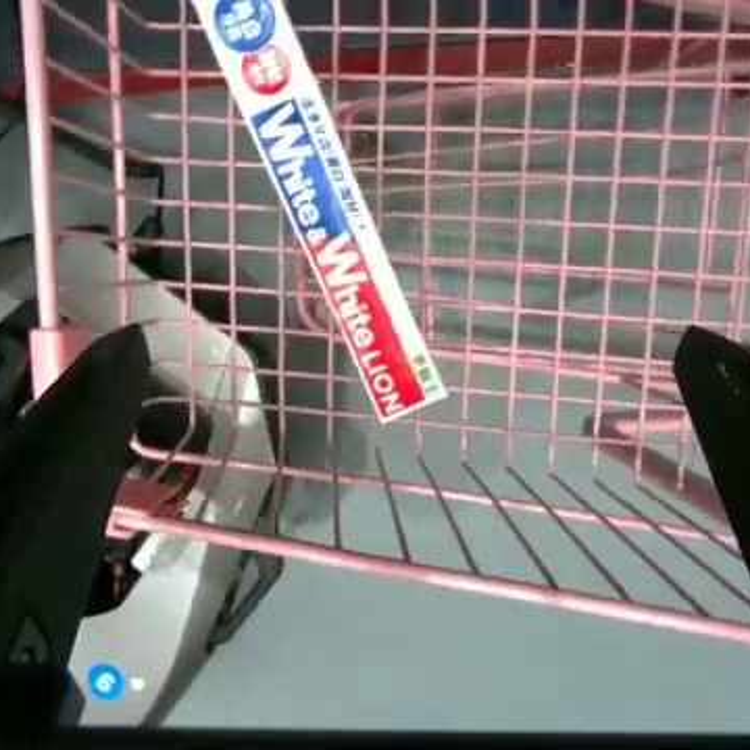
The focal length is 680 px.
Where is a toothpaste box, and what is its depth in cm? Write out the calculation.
Pixel: (326, 209)
Edge pixels: (286, 213), (355, 184)
Size in the image = √((355 - 286)² + (213 - 184)²) = 75 px
True size ≈ 3.3 cm
Depth = focal length · true size / size in the image = 680 · 3.3 / 75 = 29.9 cm
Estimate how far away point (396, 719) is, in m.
1.01
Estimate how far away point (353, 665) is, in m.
0.98
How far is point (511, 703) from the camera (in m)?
0.99
